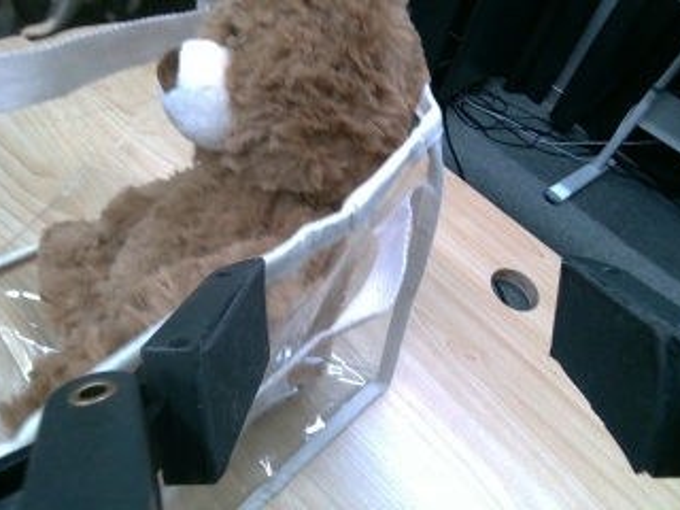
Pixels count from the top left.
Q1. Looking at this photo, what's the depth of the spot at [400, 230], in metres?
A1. approximately 0.201 m

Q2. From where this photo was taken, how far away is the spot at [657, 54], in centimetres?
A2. approximately 159.6 cm

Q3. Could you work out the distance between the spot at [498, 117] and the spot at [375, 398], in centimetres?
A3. approximately 187.8 cm

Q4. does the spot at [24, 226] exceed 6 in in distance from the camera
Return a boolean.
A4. true

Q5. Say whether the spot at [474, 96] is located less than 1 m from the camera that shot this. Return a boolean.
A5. false

